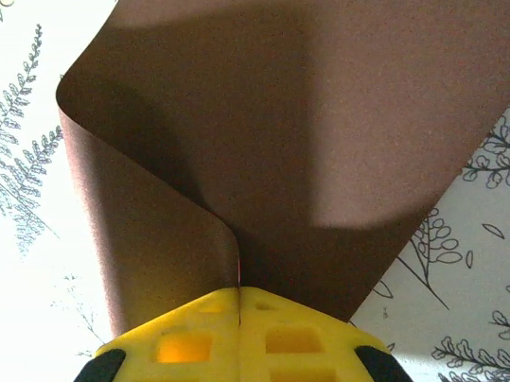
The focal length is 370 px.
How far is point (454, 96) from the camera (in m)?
0.08
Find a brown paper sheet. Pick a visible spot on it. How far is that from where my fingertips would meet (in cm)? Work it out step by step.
Where the fingertips would meet: at (239, 306), depth ≈ 9.3 cm
Brown paper sheet: at (308, 86), depth ≈ 8.8 cm
Ahead = object depth − fingertip depth = 8.8 − 9.3 = -0.5 cm
Right of the fingertips ≈ 1.6 cm
Down from the fingertips ≈ -5.5 cm
Distance = √(ahead² + right² + down²) = √((-0.5)² + 1.6² + (-5.5)²) = 5.7 cm
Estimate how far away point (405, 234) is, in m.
0.08
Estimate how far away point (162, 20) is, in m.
0.10
